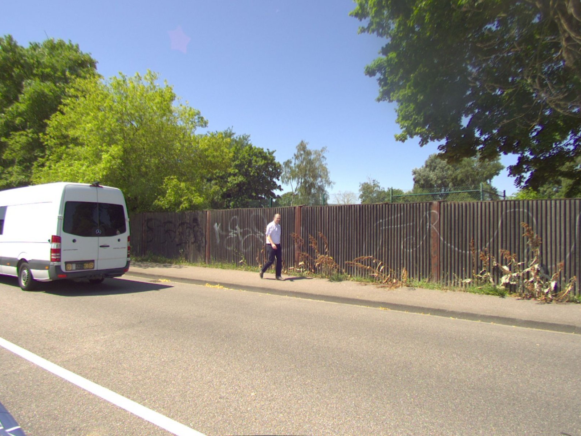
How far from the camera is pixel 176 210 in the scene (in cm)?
1407

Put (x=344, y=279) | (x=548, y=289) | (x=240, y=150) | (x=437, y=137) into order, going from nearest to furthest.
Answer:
(x=548, y=289), (x=344, y=279), (x=437, y=137), (x=240, y=150)

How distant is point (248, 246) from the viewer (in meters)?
12.4

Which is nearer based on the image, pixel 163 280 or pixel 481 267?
pixel 481 267

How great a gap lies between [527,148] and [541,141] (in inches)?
91.2

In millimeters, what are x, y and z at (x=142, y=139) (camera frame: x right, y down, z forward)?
(-6455, -3328, 15450)

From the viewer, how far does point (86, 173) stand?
12.8 metres

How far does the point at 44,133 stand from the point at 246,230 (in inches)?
536

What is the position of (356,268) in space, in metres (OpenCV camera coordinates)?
(1.82, 1.38, 10.23)

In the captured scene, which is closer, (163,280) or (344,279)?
(344,279)

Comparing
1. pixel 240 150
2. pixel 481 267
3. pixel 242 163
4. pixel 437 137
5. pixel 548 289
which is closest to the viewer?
pixel 548 289

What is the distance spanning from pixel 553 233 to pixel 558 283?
1.10 m

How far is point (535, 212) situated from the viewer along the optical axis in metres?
8.11

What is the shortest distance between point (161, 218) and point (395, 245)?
9.79m

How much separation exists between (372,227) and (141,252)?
604 cm

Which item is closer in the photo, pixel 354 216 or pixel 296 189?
pixel 354 216

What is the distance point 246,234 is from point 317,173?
66158 mm

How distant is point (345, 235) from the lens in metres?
10.5

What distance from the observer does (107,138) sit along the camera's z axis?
47.1ft

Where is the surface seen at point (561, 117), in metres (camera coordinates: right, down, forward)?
(11.02, -3.99, 15.39)

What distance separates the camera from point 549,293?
25.6ft

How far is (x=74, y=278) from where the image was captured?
7317mm

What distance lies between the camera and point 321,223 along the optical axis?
10.8 m
